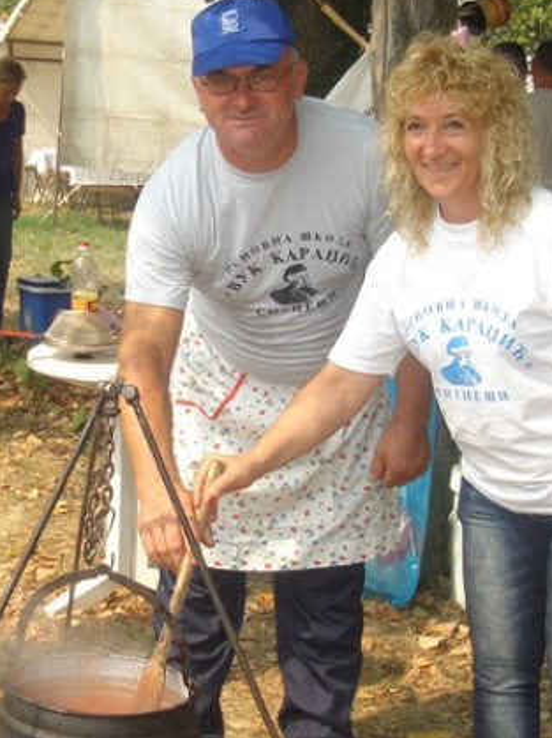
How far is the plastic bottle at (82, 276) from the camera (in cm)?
768.8
